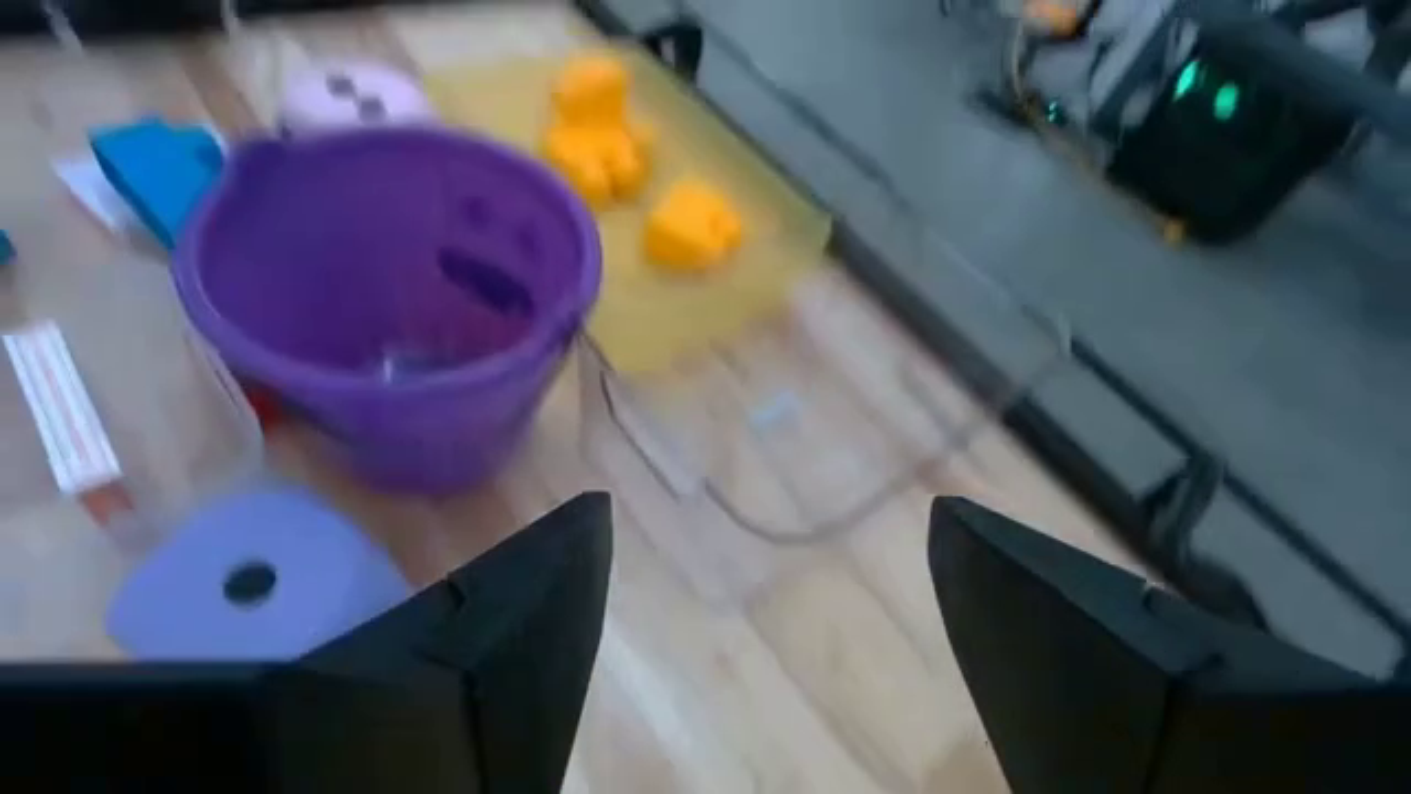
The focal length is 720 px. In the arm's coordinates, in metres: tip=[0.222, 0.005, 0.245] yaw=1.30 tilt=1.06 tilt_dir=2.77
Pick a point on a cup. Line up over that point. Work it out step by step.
Cup: pixel (400, 290)
Spot straight below the gripper: below the picture
Offset right in the picture ≈ -0.146 m
Offset up in the picture ≈ 0.245 m
Picture right, in the arm's axes = (cos(yaw), sin(yaw)) = (cos(1.30), sin(1.30)) = (0.267, 0.964)
Picture up, in the arm's axes = (-sin(yaw), cos(yaw)) = (-0.964, 0.267)
Move = offset right × picture right + offset up × picture up = -0.146 × (0.267, 0.964) + 0.245 × (-0.964, 0.267) = (-0.275, -0.075) m
Target = tip + move = (0.222, 0.005) + (-0.275, -0.075) = (-0.053, -0.070) m
Length of the move = √((-0.275)² + (-0.075)²) = 0.285 m
Already lined up (within 0.02 m)? 0.285 ≥ 0.02, so no
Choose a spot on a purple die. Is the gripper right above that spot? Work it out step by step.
Purple die: pixel (245, 576)
Spot straight below the gripper: below the picture
Offset right in the picture ≈ -0.146 m
Offset up in the picture ≈ 0.060 m
Picture right, in the arm's axes = (cos(yaw), sin(yaw)) = (cos(1.30), sin(1.30)) = (0.267, 0.964)
Picture up, in the arm's axes = (-sin(yaw), cos(yaw)) = (-0.964, 0.267)
Move = offset right × picture right + offset up × picture up = -0.146 × (0.267, 0.964) + 0.060 × (-0.964, 0.267) = (-0.097, -0.125) m
Target = tip + move = (0.222, 0.005) + (-0.097, -0.125) = (0.125, -0.120) m
Length of the move = √((-0.097)² + (-0.125)²) = 0.158 m
Lined up (within 0.02 m)? 0.158 ≥ 0.02, so no
